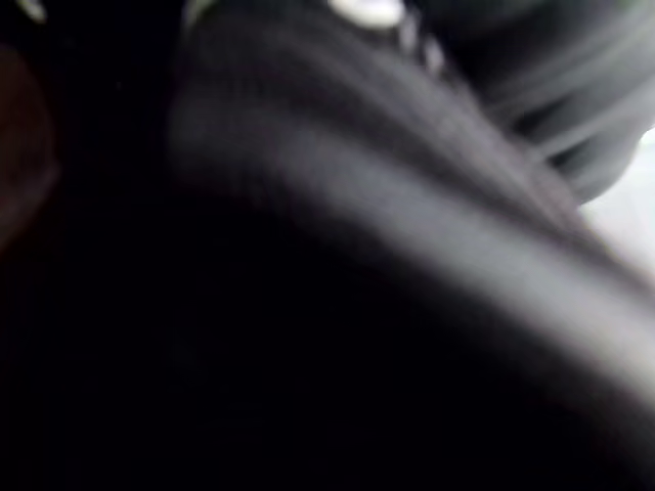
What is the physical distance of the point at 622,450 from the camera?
0.05 m

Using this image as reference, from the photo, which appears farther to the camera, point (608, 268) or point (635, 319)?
point (635, 319)

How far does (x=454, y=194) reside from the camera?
0.240 feet

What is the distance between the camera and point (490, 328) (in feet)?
0.20

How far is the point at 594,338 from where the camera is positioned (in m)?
0.06

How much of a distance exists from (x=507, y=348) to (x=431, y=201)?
0.114 ft

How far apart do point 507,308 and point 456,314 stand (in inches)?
0.42

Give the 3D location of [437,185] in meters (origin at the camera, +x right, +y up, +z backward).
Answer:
(0.024, 0.017, -0.074)

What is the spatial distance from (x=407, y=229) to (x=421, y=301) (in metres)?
0.02

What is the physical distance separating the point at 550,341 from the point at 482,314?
14 mm

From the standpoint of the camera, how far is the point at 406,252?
6.7 cm

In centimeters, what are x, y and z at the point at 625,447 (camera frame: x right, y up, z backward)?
(5.2, -3.4, -5.5)

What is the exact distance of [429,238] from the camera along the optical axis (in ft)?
0.23

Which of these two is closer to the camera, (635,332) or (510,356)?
(510,356)

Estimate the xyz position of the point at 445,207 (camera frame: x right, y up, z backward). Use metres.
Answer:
(0.025, 0.011, -0.072)

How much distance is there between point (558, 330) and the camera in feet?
0.20

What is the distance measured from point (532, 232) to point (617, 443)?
0.04 m

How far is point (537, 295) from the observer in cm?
6.5

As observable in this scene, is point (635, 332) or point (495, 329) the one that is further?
point (635, 332)

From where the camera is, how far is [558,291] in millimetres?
66
